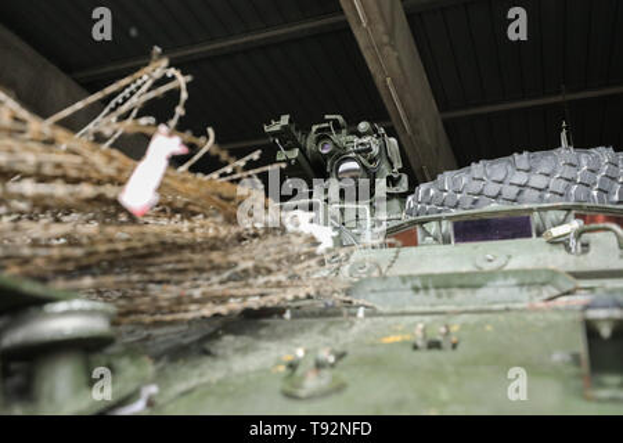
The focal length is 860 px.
Who is nearer to the camera, the spot at (128, 370) or the spot at (542, 278)? Use a full sentence.
Depth-wise, of the spot at (128, 370) and the spot at (542, 278), the nearer is the spot at (128, 370).
the spot at (596, 310) further from lens than the spot at (125, 166)
Answer yes or no.
no
Camera-to-white plastic tag located at (150, 172) range? Use a full sentence.
Along the camera's viewing axis, the white plastic tag located at (150, 172) is 866 millimetres out.
dist the white plastic tag located at (150, 172) to the spot at (542, 278)? Use a full sentence.
From the white plastic tag located at (150, 172) to the spot at (542, 278) it is 489 millimetres.
